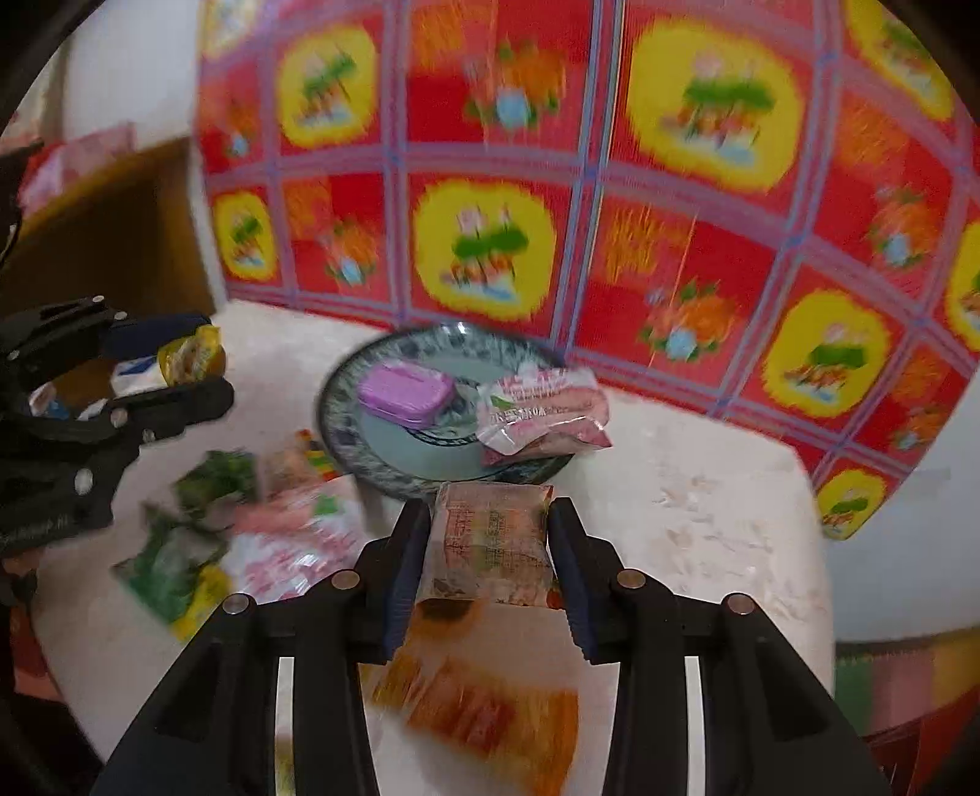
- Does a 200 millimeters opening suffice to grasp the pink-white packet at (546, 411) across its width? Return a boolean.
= True
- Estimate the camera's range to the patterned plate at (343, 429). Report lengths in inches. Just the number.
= 8.6
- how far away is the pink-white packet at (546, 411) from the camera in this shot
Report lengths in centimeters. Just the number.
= 19.0
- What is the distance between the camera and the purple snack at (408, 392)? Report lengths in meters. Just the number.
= 0.232
